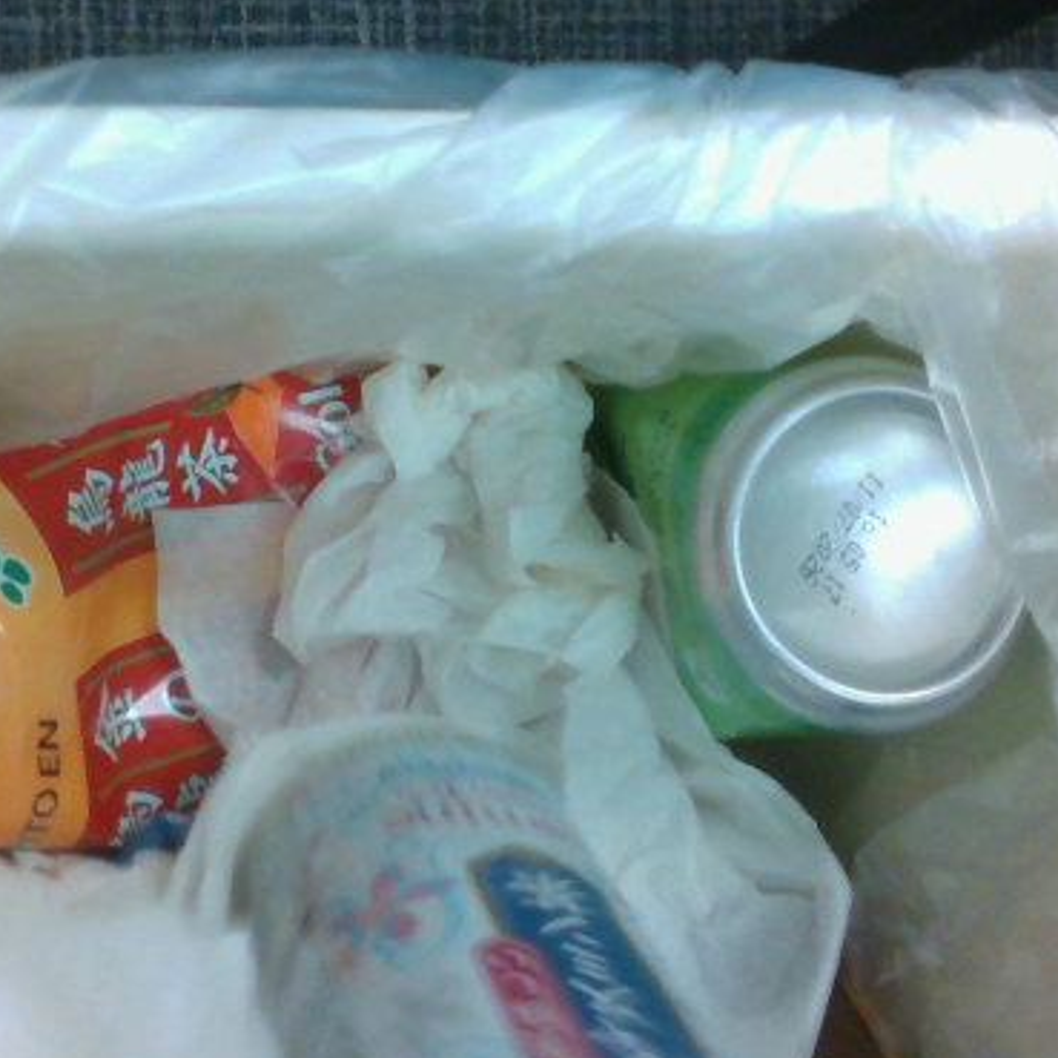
Let's figure out how wide the can located at (x=832, y=569) is. In m, please. Number only.
=> 0.060
